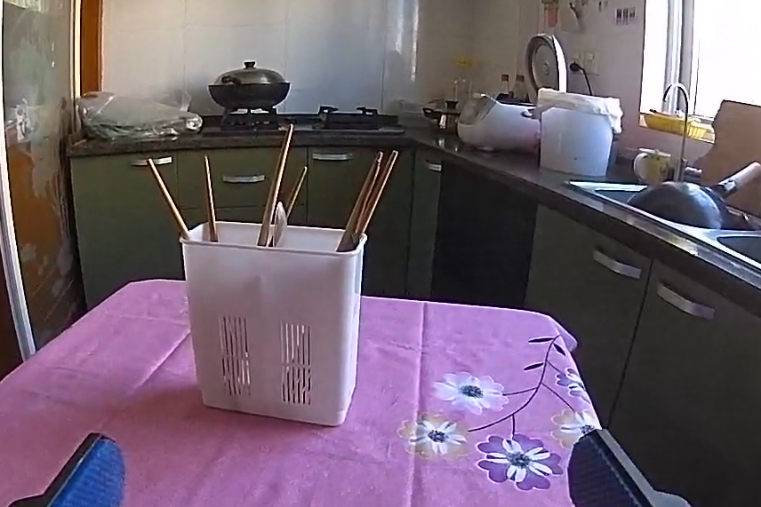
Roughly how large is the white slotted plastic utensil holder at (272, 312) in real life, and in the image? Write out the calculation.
Real size ≈ 13.9 cm
Edges: (189, 317), (357, 329)
Apparent size = √((357 - 189)² + (329 - 317)²) = 168 px
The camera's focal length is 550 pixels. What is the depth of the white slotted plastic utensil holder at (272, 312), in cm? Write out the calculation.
Depth = focal length × real size / apparent size = 550 × 13.9 / 168 = 45.5 cm
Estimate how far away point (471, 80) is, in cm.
237.8
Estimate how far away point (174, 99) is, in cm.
222.9
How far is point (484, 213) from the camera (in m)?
1.45
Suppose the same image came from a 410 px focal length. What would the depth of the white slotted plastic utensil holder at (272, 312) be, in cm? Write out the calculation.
Depth = focal length × real size / apparent size = 410 × 13.9 / 168 = 33.9 cm
